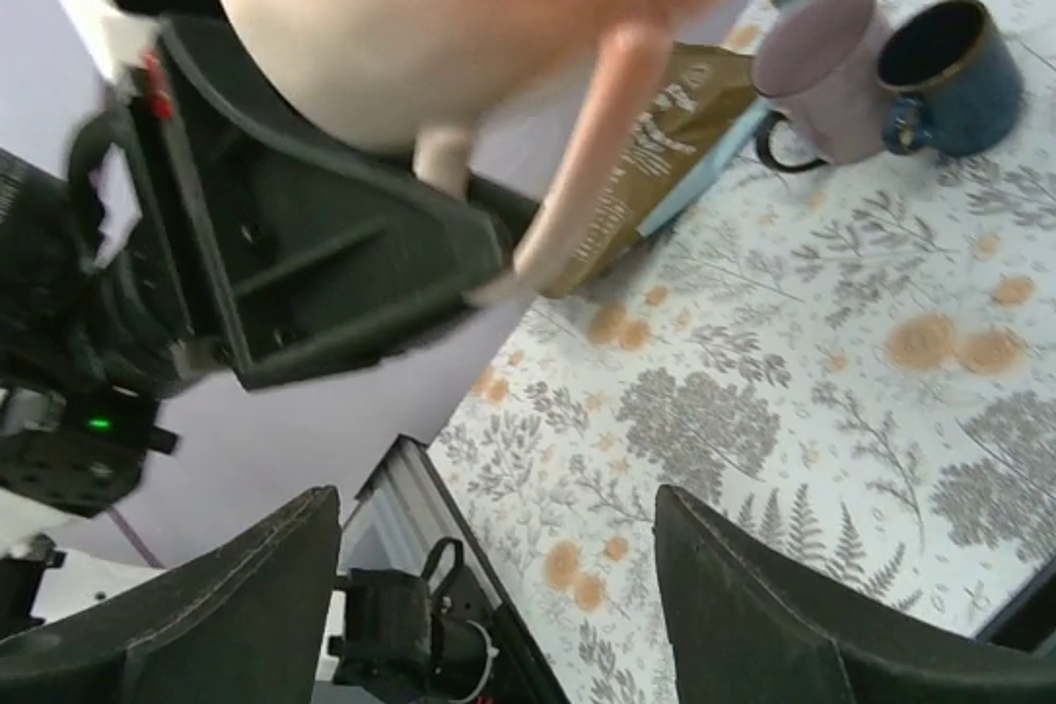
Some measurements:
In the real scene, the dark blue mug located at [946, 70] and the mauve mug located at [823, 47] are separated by 119 mm, point to point.
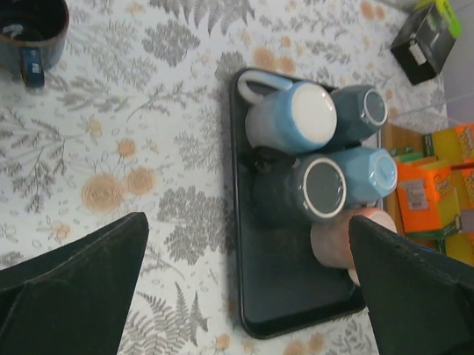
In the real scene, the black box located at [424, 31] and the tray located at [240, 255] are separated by 566 mm, point to point.
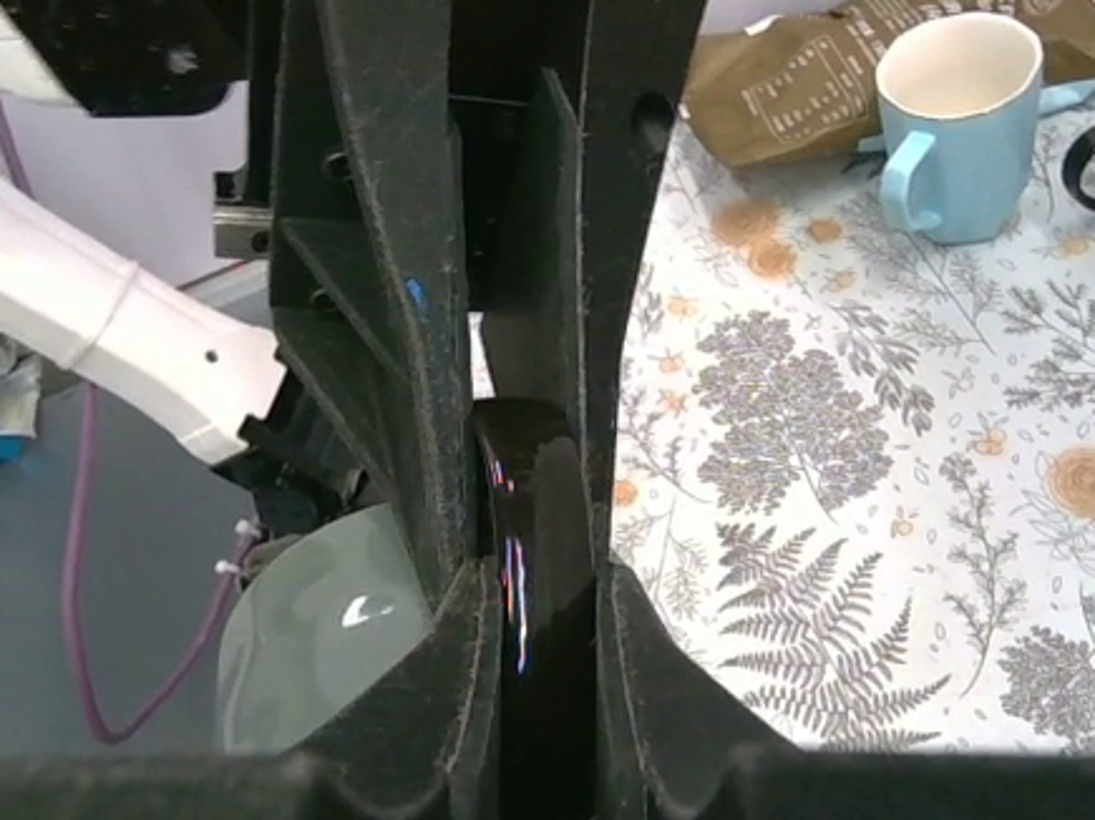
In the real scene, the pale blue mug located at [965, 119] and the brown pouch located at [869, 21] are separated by 157 mm, point to point.
